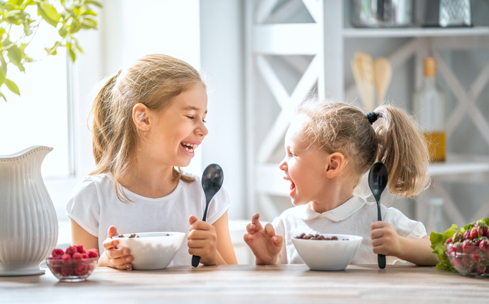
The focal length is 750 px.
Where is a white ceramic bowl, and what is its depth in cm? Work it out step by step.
Position in the image: (328, 252)
Edge pixels: (298, 253), (358, 248)
Size in pixels = sqrt((358 - 298)**2 + (253 - 248)**2) = 60 px
Actual size ~ 11.0 cm
Distance = focal length * actual size / size in pixels = 750 * 11.0 / 60 = 137.5 cm
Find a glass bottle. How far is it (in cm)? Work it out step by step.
Position in the image: (431, 111)
Edge pixels: (426, 58), (437, 160)
Size in pixels = sqrt((437 - 426)**2 + (160 - 58)**2) = 103 px
Actual size ~ 32.3 cm
Distance = focal length * actual size / size in pixels = 750 * 32.3 / 103 = 235.2 cm
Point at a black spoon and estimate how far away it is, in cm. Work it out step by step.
Position in the image: (377, 191)
Edge pixels: (378, 161), (381, 268)
Size in pixels = sqrt((381 - 378)**2 + (268 - 161)**2) = 107 px
Actual size ~ 20.8 cm
Distance = focal length * actual size / size in pixels = 750 * 20.8 / 107 = 145.8 cm
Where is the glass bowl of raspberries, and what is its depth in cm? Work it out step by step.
Position in the image: (72, 263)
Edge pixels: (48, 266), (97, 260)
Size in pixels = sqrt((97 - 48)**2 + (266 - 260)**2) = 49 px
Actual size ~ 9.0 cm
Distance = focal length * actual size / size in pixels = 750 * 9.0 / 49 = 137.8 cm
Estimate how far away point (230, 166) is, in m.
2.311
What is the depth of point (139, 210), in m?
1.701
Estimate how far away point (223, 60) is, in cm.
226.2
